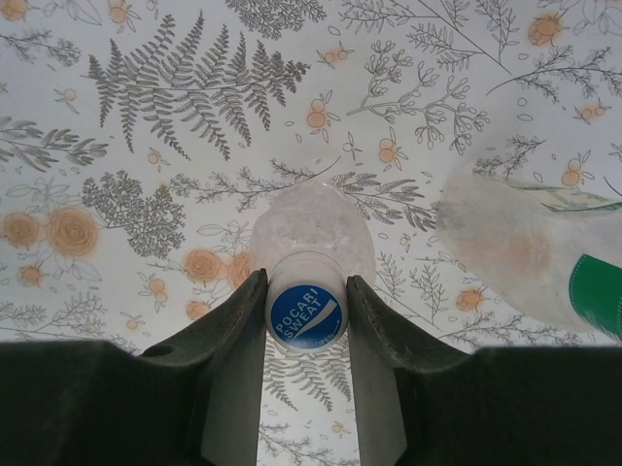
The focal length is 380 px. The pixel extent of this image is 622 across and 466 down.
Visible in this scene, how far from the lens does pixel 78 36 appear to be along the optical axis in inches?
10.55

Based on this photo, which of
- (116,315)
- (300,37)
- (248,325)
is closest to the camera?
(248,325)

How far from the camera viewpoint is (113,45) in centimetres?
26.9

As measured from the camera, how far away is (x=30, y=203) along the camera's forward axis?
0.973 ft

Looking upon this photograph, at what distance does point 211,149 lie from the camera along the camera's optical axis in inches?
11.20

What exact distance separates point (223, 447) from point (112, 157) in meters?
0.270

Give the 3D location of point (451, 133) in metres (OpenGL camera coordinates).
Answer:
(0.101, 0.072, -0.278)

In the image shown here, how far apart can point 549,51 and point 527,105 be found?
0.037 meters

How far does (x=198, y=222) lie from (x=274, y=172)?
0.235ft

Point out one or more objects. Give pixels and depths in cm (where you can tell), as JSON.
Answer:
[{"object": "clear bottle", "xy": [311, 228]}, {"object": "blue cap", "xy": [306, 313], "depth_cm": 13.0}, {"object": "flowery table", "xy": [146, 126], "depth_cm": 28.1}, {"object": "green band", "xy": [600, 295]}]

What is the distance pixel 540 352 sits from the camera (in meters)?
0.034

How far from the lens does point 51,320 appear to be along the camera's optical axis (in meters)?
0.320

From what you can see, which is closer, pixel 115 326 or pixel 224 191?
pixel 224 191

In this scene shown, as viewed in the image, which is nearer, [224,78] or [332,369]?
[224,78]

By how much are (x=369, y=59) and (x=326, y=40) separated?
3.3cm

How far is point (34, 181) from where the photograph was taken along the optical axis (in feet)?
0.959

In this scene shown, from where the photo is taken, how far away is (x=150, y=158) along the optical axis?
0.287m

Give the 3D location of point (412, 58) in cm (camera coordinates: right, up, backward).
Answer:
(7.0, 12.2, -26.7)
